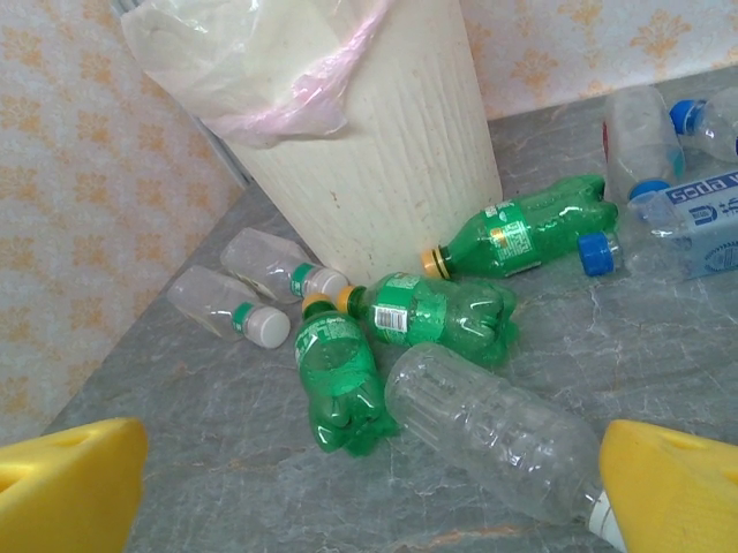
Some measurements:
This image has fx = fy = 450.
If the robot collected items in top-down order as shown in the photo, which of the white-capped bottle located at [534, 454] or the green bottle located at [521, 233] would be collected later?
The white-capped bottle.
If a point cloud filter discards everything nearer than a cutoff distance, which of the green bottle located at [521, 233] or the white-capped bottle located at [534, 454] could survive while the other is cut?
The green bottle.
